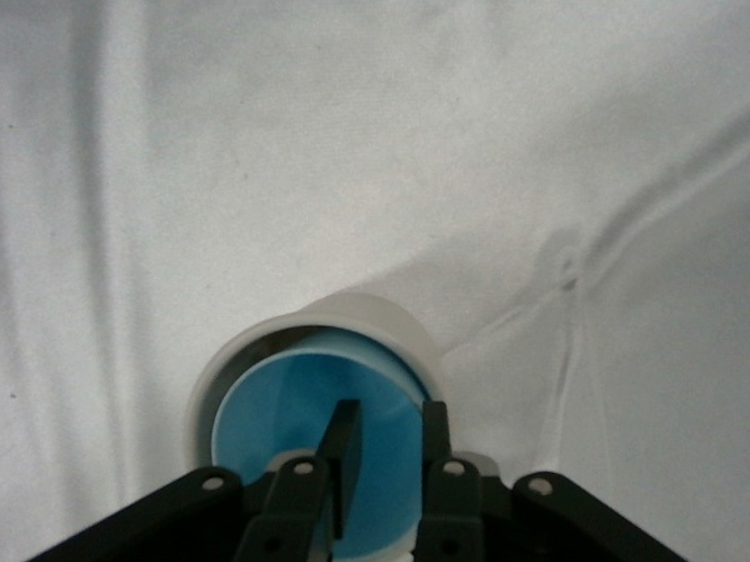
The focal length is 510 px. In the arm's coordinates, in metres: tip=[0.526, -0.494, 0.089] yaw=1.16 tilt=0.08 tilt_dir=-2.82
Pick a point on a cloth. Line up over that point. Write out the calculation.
Cloth: at (556, 143)
Where the gripper would land: (395, 429)
Offset right in the picture ≈ 0.072 m
Offset up in the picture ≈ 0.112 m
Picture right, in the arm's axes = (cos(yaw), sin(yaw)) = (cos(1.16), sin(1.16)) = (0.399, 0.917)
Picture up, in the arm's axes = (-sin(yaw), cos(yaw)) = (-0.917, 0.399)
Move = offset right * picture right + offset up * picture up = 0.072 * (0.399, 0.917) + 0.112 * (-0.917, 0.399) = (-0.074, 0.111) m
New position = tip + move = (0.526, -0.494) + (-0.074, 0.111) = (0.452, -0.383) m
Distance to move = sqrt((-0.074)^2 + 0.111^2) = 0.133 m
Lined up already (within 0.02 m)? 0.133 >= 0.02, so no
